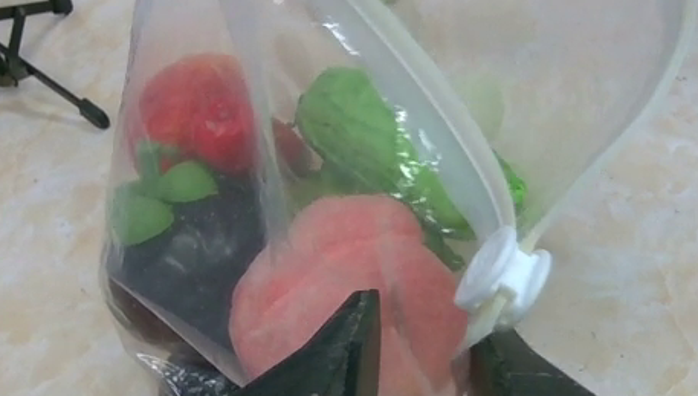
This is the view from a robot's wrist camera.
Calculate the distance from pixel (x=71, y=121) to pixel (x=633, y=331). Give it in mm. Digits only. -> 403
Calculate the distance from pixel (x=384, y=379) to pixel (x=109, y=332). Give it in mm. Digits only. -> 252
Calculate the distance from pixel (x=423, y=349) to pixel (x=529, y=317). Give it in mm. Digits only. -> 177
